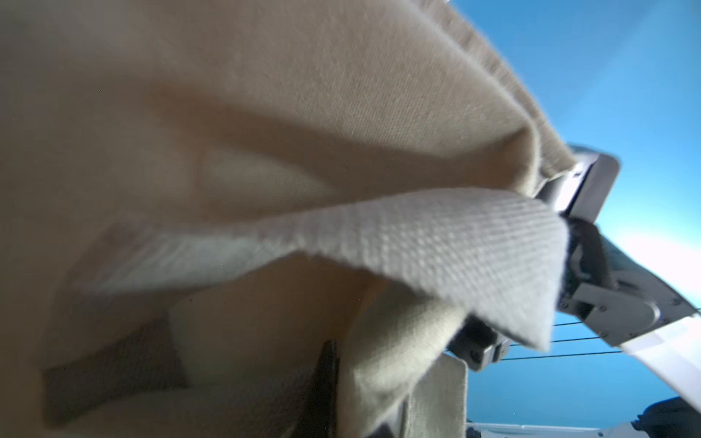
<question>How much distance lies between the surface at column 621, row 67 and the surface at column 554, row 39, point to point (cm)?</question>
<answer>Straight line: 12.3 cm.</answer>
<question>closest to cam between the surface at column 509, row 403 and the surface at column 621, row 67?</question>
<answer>The closer one is the surface at column 621, row 67.</answer>
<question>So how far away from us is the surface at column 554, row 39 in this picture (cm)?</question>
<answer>48.5 cm, roughly.</answer>
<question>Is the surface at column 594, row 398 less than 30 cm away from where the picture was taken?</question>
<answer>No.</answer>
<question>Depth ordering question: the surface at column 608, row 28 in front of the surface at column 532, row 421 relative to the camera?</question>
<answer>Yes.</answer>
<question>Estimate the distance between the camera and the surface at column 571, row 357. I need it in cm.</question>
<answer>55.9 cm or so.</answer>
